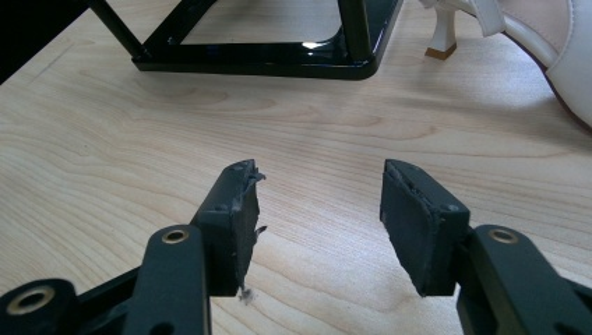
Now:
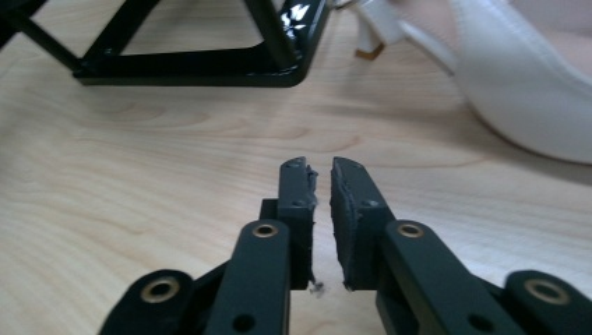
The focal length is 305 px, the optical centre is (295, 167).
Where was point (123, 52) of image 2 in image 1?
[184, 42]
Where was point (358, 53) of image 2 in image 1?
[429, 53]
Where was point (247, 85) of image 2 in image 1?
[315, 77]
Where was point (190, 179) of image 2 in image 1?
[258, 159]
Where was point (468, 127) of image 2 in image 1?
[550, 122]
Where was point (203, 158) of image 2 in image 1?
[271, 140]
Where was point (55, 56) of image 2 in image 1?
[121, 40]
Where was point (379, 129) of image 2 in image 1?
[456, 120]
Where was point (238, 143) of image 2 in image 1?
[307, 128]
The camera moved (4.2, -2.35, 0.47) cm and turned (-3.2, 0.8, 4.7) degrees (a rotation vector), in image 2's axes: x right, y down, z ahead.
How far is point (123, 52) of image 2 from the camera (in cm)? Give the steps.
In image 1: (184, 42)
Lens distortion: small
Corrected for the turn = (184, 42) rotated by (3.2, -0.8, -4.7) degrees = (165, 31)
Shift in x = 165 - 123 = 42 px
Pixels from centre = 165 - 295 = -130 px
Depth = (focal length * move right - pixels from centre * move ahead) / shift = (305 * 4.2 - (-130) * 0.47) / 42 = (1281 - (-61.1)) / 42 = 1342.1 / 42 = 32.0 cm
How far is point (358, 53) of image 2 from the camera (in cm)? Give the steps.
In image 1: (429, 53)
Lens distortion: small
Corrected for the turn = (429, 53) rotated by (3.2, -0.8, -4.7) degrees = (416, 23)
Shift in x = 416 - 358 = 58 px
Pixels from centre = 416 - 295 = 121 px
Depth = (focal length * move right - pixels from centre * move ahead) / shift = (305 * 4.2 - 121 * 0.47) / 58 = (1281 - 56.87) / 58 = 1224.13 / 58 = 21.1 cm
